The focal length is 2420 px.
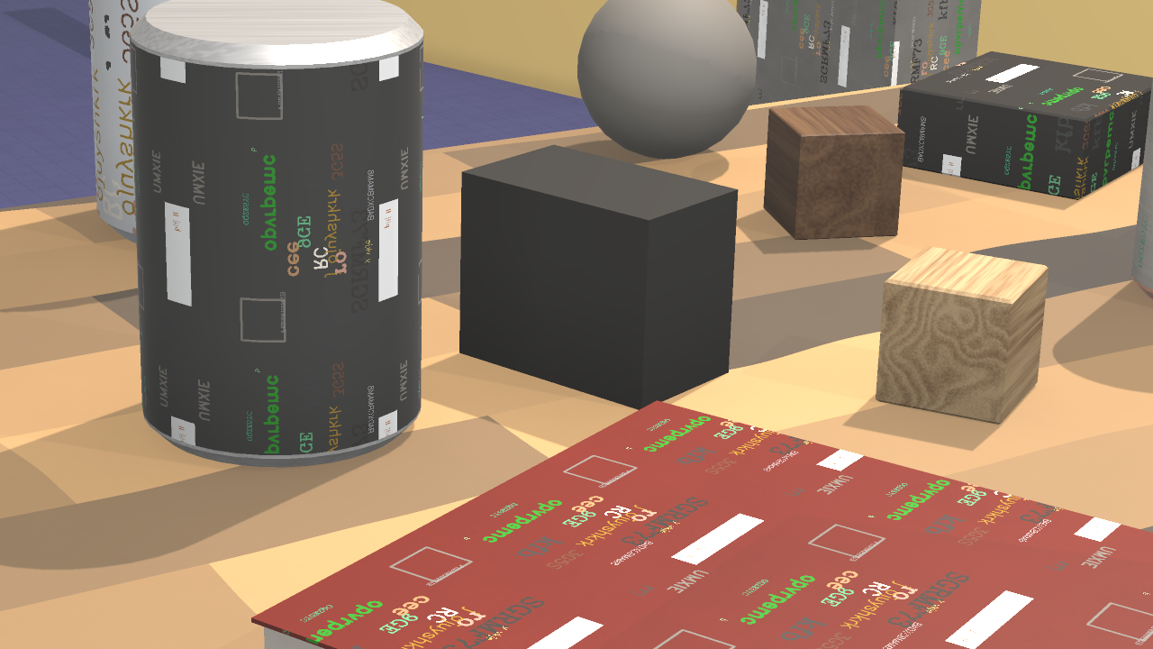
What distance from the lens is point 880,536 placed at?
20.84 inches

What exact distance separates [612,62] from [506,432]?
0.261m

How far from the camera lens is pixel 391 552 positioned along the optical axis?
515mm

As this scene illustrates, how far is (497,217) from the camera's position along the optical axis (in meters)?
0.679

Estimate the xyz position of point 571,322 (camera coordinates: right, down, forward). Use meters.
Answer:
(-0.001, -0.001, 0.670)

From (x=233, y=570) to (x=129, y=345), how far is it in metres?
0.156

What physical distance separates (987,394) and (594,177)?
0.411 feet

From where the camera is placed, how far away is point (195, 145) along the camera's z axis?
589 mm

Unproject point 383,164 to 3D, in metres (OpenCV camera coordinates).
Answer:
(-0.048, -0.040, 0.601)

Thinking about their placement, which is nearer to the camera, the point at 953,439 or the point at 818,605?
the point at 818,605

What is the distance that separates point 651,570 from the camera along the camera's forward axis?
20.08 inches

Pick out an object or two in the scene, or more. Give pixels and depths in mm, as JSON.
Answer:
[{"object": "box", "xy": [1027, 123], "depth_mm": 871}, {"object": "cube", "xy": [961, 333], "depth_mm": 656}]

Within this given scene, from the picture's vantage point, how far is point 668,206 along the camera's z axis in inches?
25.83

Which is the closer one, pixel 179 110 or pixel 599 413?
pixel 179 110

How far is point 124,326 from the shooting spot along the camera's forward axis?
71.5 cm

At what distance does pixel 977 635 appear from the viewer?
48.5cm

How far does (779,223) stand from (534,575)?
0.344 m

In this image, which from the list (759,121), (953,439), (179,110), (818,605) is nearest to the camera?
(818,605)
